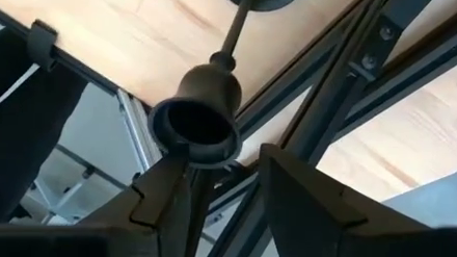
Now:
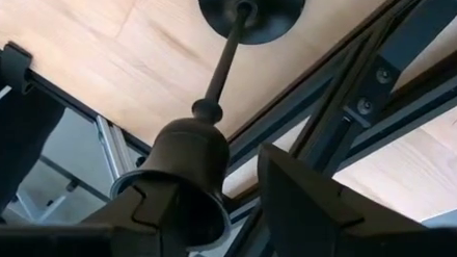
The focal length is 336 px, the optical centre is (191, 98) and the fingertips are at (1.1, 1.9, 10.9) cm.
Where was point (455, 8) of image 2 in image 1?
out of view
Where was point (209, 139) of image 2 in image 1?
[226, 79]
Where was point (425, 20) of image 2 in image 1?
out of view
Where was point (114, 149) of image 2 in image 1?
[135, 119]
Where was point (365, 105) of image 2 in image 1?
[369, 60]
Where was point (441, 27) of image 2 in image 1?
out of view
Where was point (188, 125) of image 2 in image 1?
[206, 68]
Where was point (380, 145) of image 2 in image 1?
[385, 106]
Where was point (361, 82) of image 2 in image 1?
[366, 39]
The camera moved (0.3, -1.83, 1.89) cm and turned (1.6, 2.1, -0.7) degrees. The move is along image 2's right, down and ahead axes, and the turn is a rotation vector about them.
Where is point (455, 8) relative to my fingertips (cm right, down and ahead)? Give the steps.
Same point in image 1: out of view, so can't triangulate
Depth by eye ≈ 15.8 cm
Right of the camera ≈ 12.6 cm
Down from the camera ≈ -4.3 cm
Offset = (right, down, depth) − fingertips = (12.6, -4.3, 15.8) − (1.1, 1.9, 10.9) = (11.5, -6.2, 4.9) cm
Between the fingers? no
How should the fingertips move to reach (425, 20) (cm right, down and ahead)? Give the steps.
Same point in image 1: out of view, so can't triangulate
Depth by eye ≈ 16.1 cm
Right of the camera = (x − centre x) × depth / focal length = (425 − 191) × 16.1 / 336 = 11.2 cm
Down from the camera = (y − centre y) × depth / focal length = (20 − 98) × 16.1 / 336 = -3.7 cm
Offset = (right, down, depth) − fingertips = (11.2, -3.7, 16.1) − (1.1, 1.9, 10.9) = (10.1, -5.6, 5.2) cm
Between the fingers? no
